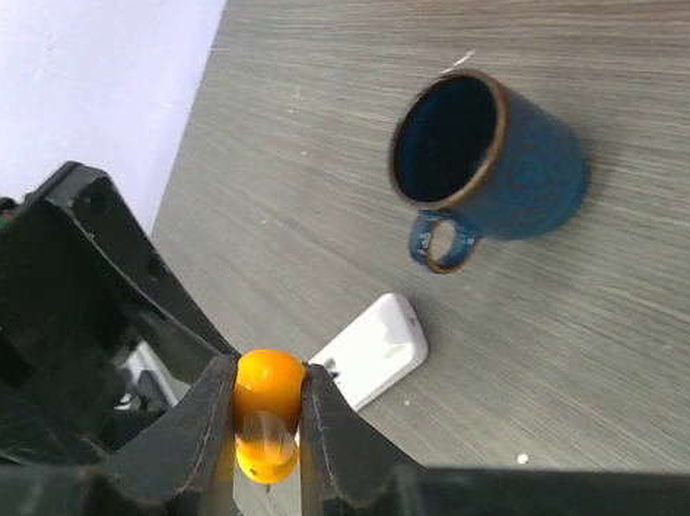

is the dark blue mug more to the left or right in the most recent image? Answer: Right
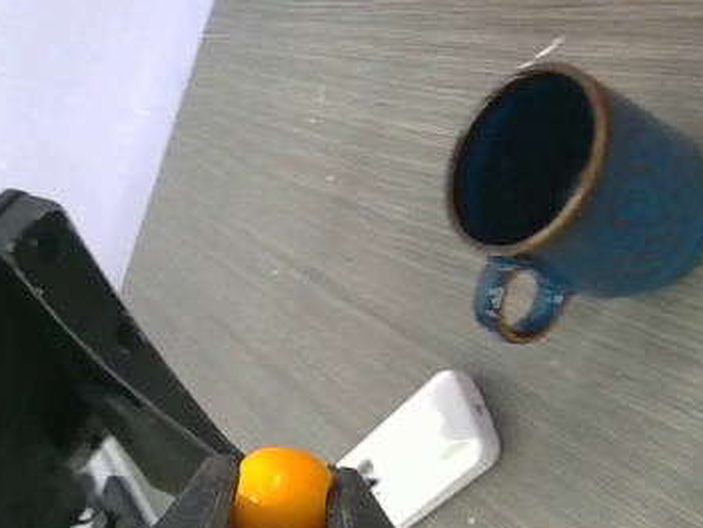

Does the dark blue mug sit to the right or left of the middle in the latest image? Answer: Right
